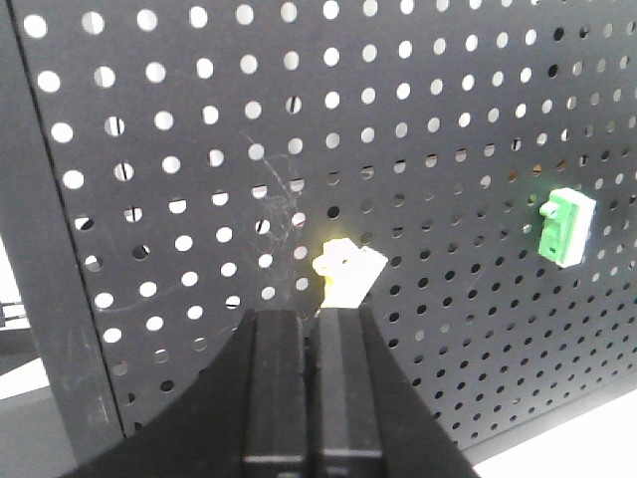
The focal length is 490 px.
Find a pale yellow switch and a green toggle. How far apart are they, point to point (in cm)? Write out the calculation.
Pale yellow switch: at (348, 274), depth: about 20.8 cm
Green toggle: at (565, 227), depth: about 24.6 cm
Gap across the image: about 11.3 cm
Depth gap = 24.6 - 20.8 = 3.8 cm
Straight-line distance = sqrt(gap across the image^2 + depth gap^2) = sqrt(11.3^2 + 3.8^2) = 11.9 cm
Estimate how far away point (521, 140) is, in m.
0.235
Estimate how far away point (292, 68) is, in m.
0.181
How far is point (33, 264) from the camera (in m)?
0.173
